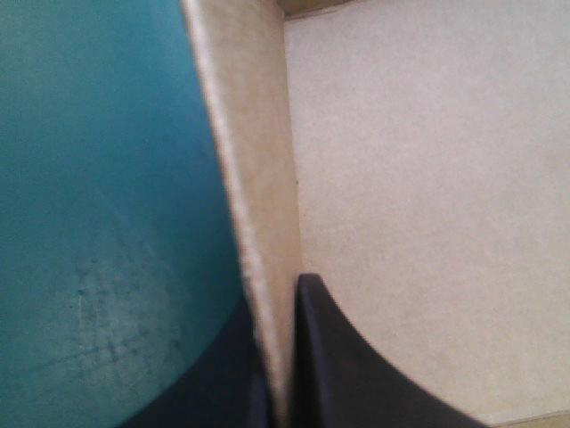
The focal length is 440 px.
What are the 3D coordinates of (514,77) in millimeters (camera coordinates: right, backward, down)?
(82, -157, -41)

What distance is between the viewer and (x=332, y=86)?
0.161m

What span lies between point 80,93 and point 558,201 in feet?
0.619

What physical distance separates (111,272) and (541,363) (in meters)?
0.169

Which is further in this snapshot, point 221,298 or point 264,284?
point 221,298

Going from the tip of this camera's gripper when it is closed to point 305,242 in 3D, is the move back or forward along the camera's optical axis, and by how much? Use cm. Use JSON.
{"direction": "forward", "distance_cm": 4.2}

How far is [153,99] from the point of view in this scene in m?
0.183

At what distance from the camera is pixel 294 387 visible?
0.094 m

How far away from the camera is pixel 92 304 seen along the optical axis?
0.620 ft

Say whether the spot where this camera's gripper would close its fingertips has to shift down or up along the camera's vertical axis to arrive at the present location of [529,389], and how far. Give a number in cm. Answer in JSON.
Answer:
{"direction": "down", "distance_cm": 3.9}

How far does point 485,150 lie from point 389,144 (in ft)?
0.110

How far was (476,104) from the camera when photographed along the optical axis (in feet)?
0.517

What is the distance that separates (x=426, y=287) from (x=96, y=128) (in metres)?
0.145

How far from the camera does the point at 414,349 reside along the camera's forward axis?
160 mm

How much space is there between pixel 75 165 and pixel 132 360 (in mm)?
86

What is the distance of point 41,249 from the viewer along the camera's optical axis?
18.8 centimetres

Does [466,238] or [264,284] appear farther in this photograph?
[466,238]

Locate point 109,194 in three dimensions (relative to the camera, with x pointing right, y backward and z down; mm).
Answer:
(-72, -186, 1)

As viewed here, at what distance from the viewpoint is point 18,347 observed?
191 millimetres

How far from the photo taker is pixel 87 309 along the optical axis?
0.189 m

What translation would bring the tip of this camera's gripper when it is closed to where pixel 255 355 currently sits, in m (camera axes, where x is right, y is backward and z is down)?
(-0.006, 0.041, -0.002)

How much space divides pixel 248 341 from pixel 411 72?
0.116 m

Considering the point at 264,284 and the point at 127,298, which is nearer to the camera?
the point at 264,284

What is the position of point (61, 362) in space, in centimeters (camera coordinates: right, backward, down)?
(-9.5, -19.1, 7.3)

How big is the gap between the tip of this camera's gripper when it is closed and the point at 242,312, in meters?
0.027
